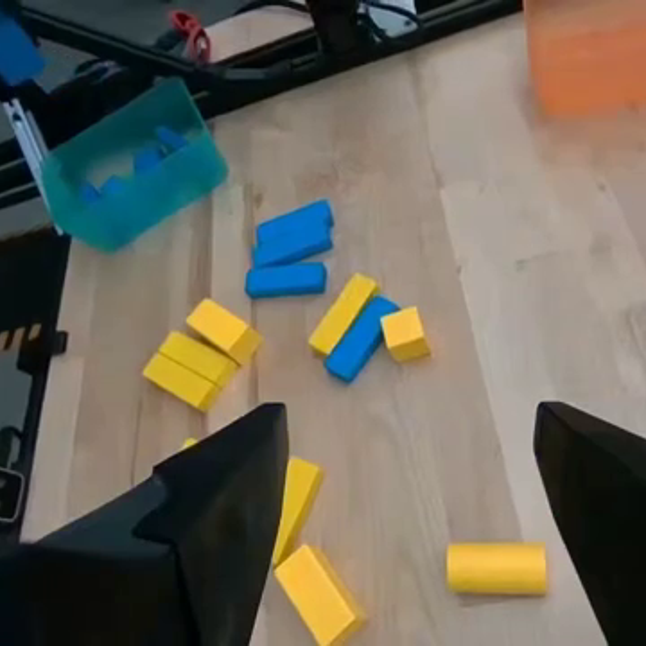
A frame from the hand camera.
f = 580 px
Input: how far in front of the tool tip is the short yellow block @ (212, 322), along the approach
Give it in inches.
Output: 15.0
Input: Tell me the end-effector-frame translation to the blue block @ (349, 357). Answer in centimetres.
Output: left 2.1, down 13.3, forward 33.4
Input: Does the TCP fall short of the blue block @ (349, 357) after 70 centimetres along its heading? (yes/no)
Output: no
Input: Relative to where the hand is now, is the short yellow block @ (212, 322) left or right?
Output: left
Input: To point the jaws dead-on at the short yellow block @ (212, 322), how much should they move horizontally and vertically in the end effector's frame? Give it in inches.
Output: left 5.6, down 4.7
